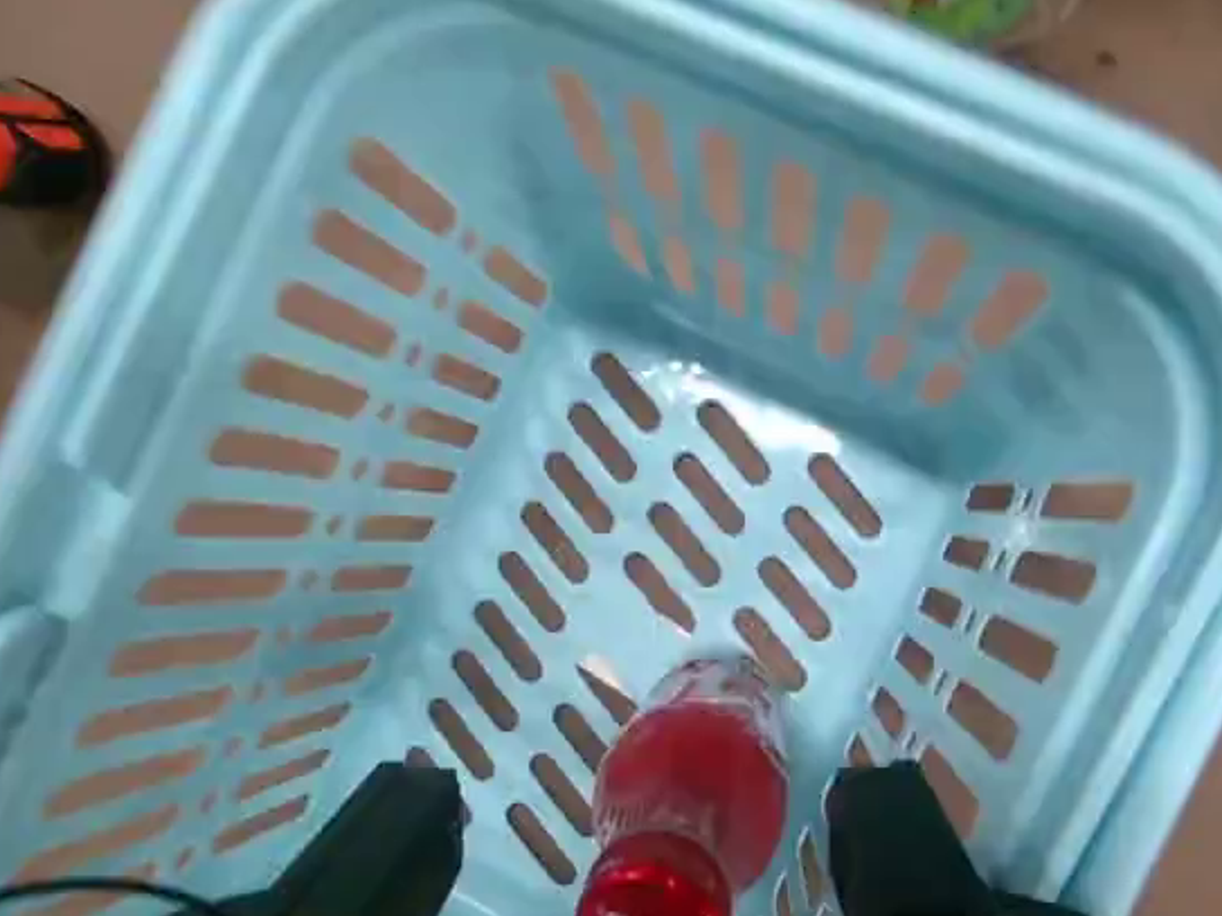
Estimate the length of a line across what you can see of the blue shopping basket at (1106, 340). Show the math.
Real size: about 23.3 cm
Edge pixels: (60, 311), (1212, 745)
Size in pixels = sqrt((1212 - 60)^2 + (745 - 311)^2) = 1231 px
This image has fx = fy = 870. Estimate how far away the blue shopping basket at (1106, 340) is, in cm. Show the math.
Distance from the camera = focal length * real size / size in pixels = 870 * 23.3 / 1231 = 16.5 cm
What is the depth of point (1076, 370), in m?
0.201
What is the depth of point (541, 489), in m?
0.345
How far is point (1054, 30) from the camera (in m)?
0.324
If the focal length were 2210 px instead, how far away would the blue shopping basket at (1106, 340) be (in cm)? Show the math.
Distance from the camera = focal length * real size / size in pixels = 2210 * 23.3 / 1231 = 41.8 cm
